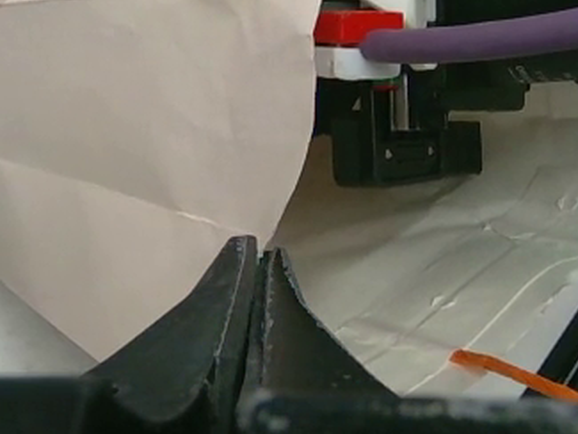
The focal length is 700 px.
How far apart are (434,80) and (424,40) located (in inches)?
3.19

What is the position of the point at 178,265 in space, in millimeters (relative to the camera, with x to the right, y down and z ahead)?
(-26, 11, 164)

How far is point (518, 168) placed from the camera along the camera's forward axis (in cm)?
26.9

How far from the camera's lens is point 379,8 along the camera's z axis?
0.529 ft

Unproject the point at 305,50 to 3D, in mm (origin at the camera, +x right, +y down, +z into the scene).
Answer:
(3, -30, 124)

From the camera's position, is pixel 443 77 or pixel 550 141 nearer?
pixel 443 77

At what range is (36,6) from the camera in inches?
6.66

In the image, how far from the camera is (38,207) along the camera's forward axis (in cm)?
20.7

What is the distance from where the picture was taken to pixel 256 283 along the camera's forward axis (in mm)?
118

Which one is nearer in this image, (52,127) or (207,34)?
(207,34)

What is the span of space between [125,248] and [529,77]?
138 millimetres

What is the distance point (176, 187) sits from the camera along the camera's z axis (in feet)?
0.52

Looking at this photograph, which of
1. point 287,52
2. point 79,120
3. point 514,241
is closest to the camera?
point 287,52

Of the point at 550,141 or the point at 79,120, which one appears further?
the point at 550,141

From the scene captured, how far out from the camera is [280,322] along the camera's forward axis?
98 millimetres

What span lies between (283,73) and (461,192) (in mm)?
169

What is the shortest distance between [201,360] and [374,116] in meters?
0.14

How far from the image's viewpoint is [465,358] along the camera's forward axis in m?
0.22

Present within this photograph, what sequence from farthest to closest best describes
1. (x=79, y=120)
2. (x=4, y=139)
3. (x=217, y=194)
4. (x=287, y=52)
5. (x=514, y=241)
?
(x=514, y=241) → (x=4, y=139) → (x=79, y=120) → (x=217, y=194) → (x=287, y=52)

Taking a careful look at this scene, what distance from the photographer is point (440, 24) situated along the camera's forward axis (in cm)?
21.2

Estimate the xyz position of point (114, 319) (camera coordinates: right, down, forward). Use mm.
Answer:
(-47, 28, 191)

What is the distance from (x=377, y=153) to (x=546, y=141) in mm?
87

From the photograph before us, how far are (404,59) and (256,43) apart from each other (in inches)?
1.31
